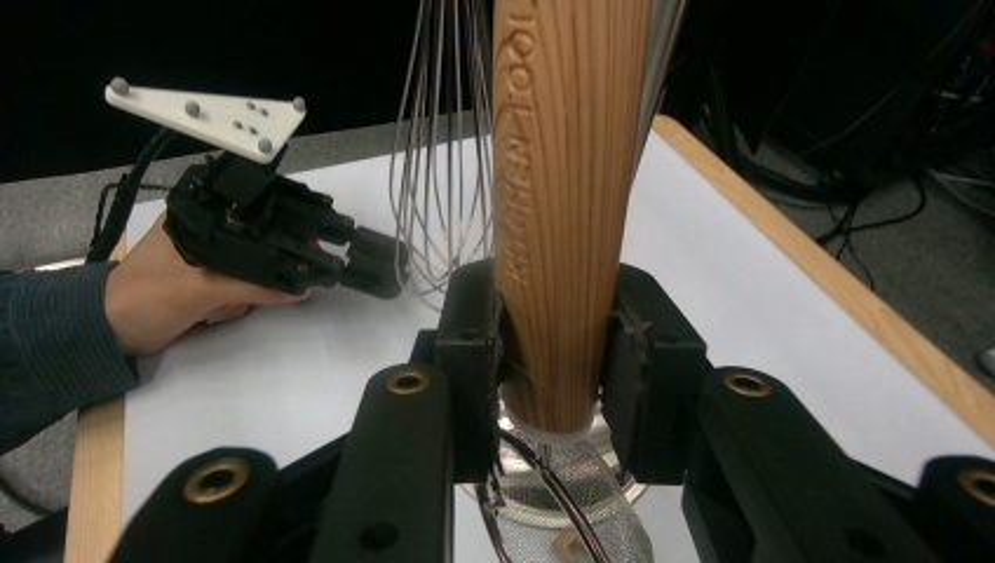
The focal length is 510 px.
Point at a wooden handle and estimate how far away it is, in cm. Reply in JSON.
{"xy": [569, 41], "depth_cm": 6.7}
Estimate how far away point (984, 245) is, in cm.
138.5
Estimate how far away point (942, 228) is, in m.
1.421
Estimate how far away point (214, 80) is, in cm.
111.4
